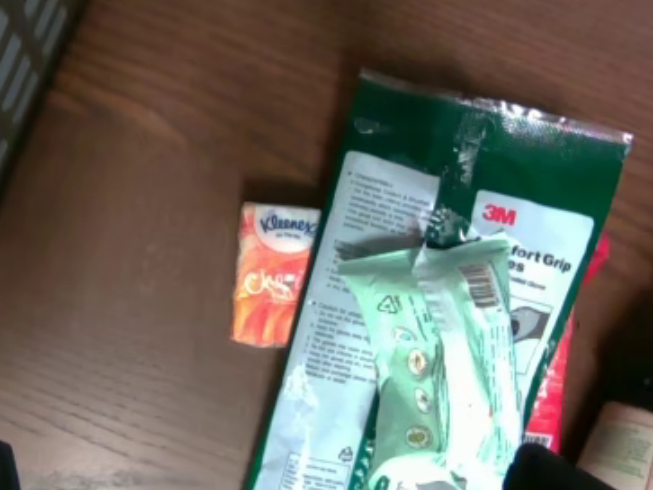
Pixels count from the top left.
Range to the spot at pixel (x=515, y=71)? around 37.6 centimetres
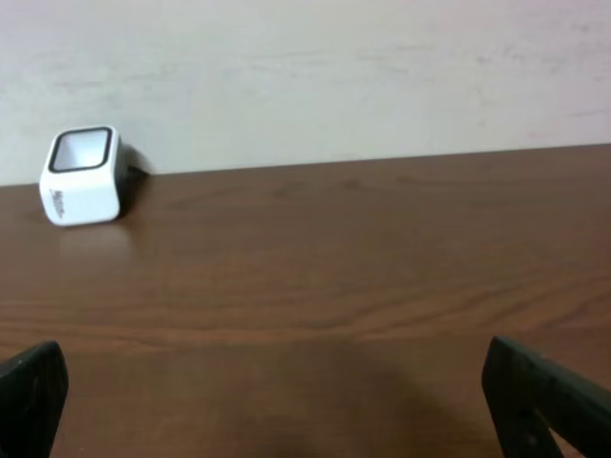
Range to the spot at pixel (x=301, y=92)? around 54.8 centimetres
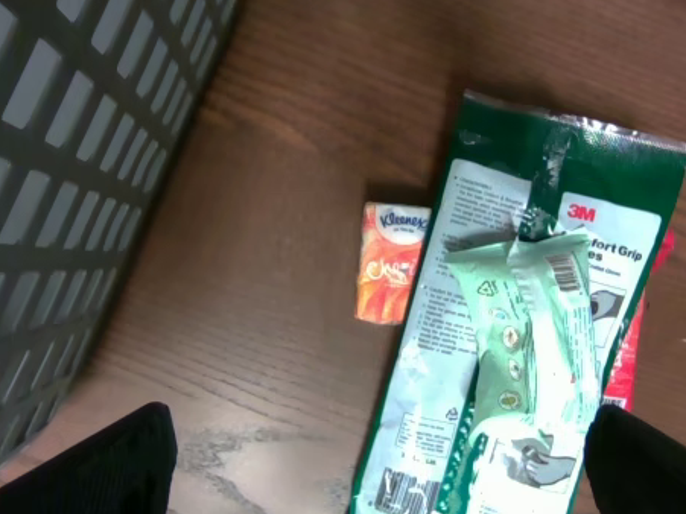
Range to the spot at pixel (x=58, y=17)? around 14.6 centimetres
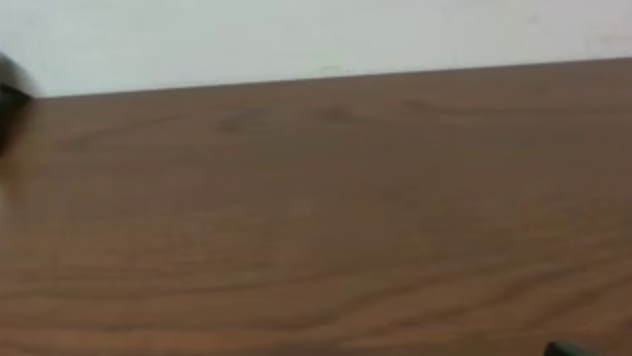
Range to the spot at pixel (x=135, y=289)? around 35.0 centimetres
